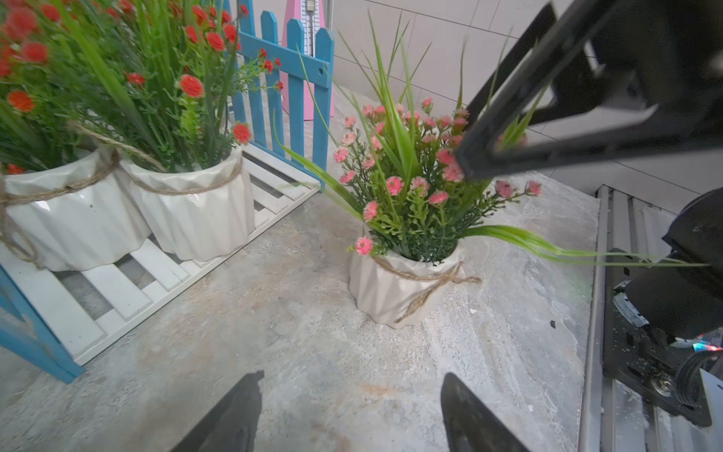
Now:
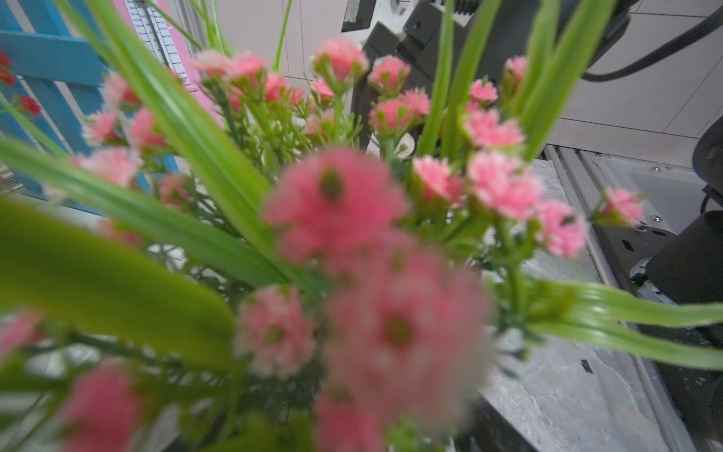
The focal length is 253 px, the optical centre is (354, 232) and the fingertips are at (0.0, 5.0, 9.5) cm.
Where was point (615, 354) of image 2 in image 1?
[577, 326]
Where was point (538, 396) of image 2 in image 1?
[512, 325]
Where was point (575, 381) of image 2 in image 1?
[541, 328]
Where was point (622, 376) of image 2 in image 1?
[575, 337]
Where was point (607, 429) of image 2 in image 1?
[550, 353]
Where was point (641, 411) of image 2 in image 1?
[577, 354]
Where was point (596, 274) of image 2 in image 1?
[591, 283]
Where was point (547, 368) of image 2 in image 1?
[525, 316]
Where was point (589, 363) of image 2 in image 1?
[555, 323]
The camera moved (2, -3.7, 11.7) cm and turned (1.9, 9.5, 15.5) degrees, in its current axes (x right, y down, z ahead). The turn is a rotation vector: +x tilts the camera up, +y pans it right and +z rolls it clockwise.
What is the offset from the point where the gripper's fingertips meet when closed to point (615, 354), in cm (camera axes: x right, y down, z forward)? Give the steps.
Match in image 1: (577, 326)
Lens distortion: small
Corrected for the turn = (577, 326) rotated by (-1.9, -9.5, -15.5) degrees = (528, 272)
Disparity in x = 528 - 615 = -87 px
Pixels from centre = 528 - 354 = 174 px
Depth = (focal length · move right - pixels from centre · move ahead) / disparity = (253 · 2 - 174 · 11.7) / (-87) = (506 - 2035.8) / (-87) = -1529.8 / (-87) = 17.6 cm
Right of the camera ≈ 18.3 cm
Down from the camera ≈ 8.0 cm
Offset = (right, down, depth) - fingertips = (18.3, 8.0, 17.6) - (0.0, 5.0, 9.5) = (18.3, 3.0, 8.1) cm
Would closing now pinch that exact spot? no
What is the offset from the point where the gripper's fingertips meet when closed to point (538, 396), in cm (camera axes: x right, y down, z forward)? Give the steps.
Match in image 1: (512, 325)
Lens distortion: small
Corrected for the turn = (512, 325) rotated by (-1.9, -9.5, -15.5) degrees = (478, 289)
Disparity in y = 289 - 396 = -107 px
Pixels from centre = 289 - 232 = 57 px
Depth = (focal length · move down - pixels from centre · move ahead) / disparity = (253 · (-3.7) - 57 · 11.7) / (-107) = (-936.1 - 666.9) / (-107) = -1603 / (-107) = 15.0 cm
Right of the camera ≈ 11.0 cm
Down from the camera ≈ 9.2 cm
Offset = (right, down, depth) - fingertips = (11.0, 9.2, 15.0) - (0.0, 5.0, 9.5) = (11.0, 4.2, 5.5) cm
Would closing now pinch that exact spot? no
